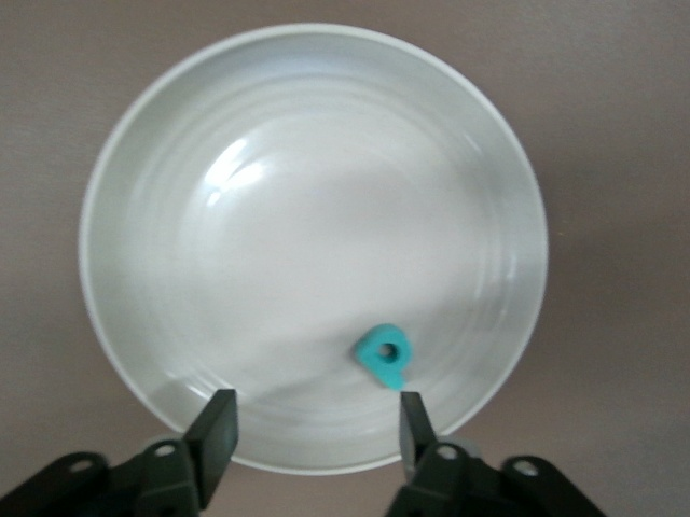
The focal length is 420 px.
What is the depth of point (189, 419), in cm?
19.6
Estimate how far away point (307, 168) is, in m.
0.187
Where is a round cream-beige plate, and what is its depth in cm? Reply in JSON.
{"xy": [314, 129], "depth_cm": 18.3}
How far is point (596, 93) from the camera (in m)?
0.191
